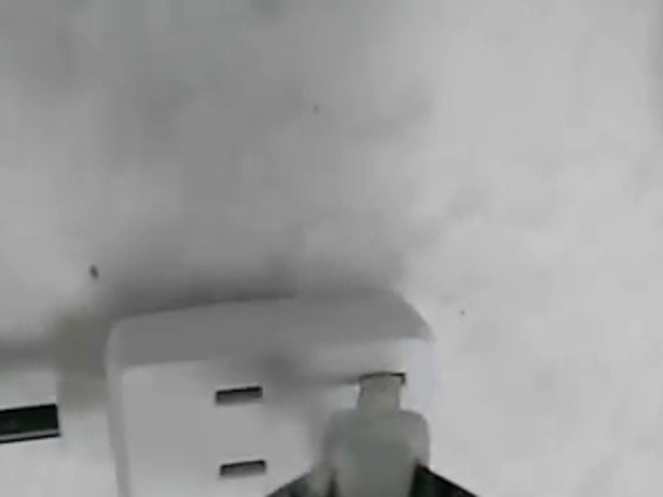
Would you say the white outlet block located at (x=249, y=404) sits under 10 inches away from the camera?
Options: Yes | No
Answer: Yes
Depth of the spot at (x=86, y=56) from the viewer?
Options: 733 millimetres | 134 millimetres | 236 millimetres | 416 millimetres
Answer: 134 millimetres
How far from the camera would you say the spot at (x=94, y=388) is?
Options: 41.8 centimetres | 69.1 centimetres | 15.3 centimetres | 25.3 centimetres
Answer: 15.3 centimetres
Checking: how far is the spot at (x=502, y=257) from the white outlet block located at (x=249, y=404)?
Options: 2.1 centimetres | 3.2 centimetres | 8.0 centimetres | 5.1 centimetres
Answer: 5.1 centimetres
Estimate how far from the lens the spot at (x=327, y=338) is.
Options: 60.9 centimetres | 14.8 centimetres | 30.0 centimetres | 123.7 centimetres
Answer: 14.8 centimetres
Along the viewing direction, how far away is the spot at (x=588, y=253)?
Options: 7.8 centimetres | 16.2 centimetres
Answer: 16.2 centimetres
